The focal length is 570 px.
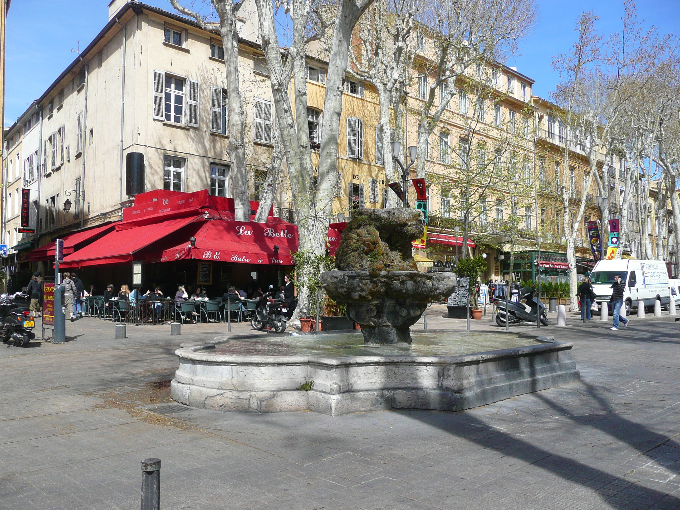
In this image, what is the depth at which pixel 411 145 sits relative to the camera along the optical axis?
27804 mm

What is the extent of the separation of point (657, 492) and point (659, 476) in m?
0.37

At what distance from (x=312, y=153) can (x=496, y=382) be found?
66.9ft

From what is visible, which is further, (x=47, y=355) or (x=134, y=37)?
(x=134, y=37)

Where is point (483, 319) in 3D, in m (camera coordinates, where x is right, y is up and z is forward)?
(5.38, -2.40, 21.35)

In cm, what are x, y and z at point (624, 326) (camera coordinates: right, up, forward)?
(891, -223, 1794)

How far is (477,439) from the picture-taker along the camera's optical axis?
500 cm

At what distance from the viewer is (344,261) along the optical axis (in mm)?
7619

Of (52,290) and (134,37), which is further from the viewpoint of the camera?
(134,37)

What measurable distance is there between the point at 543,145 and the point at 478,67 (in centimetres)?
1652

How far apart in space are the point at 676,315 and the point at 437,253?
38.8ft

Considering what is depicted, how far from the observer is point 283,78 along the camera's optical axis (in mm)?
15128

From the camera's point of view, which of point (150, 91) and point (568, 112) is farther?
point (568, 112)

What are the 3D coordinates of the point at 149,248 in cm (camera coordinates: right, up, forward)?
(-617, 22, 1833)

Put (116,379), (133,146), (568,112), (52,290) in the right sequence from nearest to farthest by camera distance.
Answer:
(116,379), (52,290), (133,146), (568,112)

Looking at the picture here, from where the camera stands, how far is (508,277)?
37792mm

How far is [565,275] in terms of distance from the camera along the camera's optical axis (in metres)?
37.2

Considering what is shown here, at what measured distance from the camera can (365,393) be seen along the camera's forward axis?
237 inches

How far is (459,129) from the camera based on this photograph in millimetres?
32791

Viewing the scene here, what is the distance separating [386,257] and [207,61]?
1886 cm

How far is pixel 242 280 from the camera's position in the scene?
22.4m

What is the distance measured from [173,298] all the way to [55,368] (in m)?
12.6

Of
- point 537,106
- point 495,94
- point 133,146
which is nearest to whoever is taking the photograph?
point 133,146
